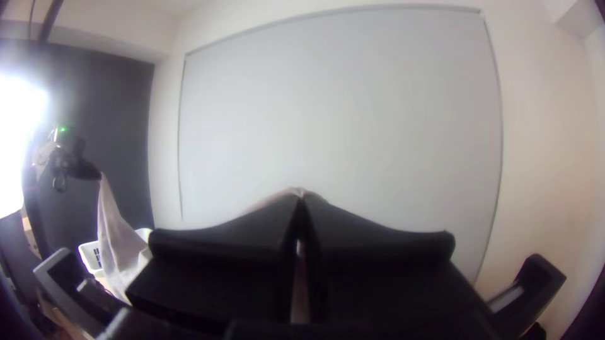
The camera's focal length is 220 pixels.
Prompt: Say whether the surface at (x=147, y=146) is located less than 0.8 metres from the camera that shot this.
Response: No.

